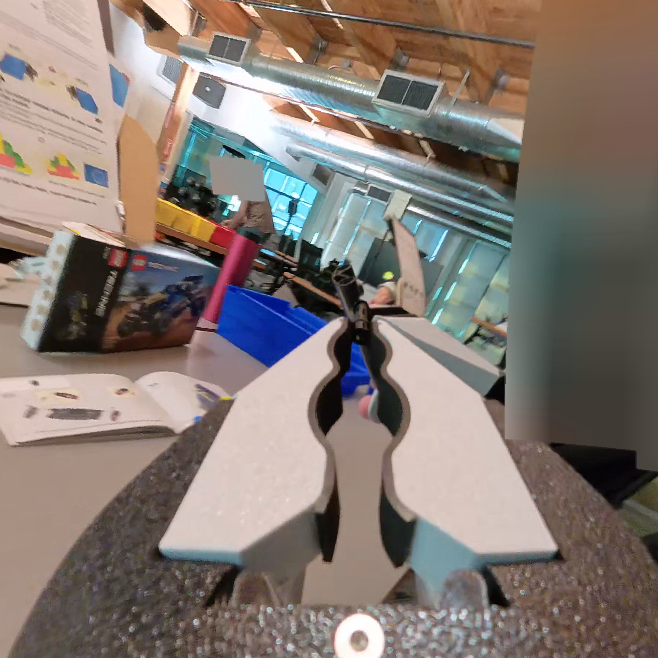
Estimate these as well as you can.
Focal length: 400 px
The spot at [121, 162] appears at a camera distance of 24.9 inches.
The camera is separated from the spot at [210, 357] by 27.4 inches.
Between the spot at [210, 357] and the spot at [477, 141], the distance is 161.6 inches.
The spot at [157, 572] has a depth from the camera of 2.4 inches.
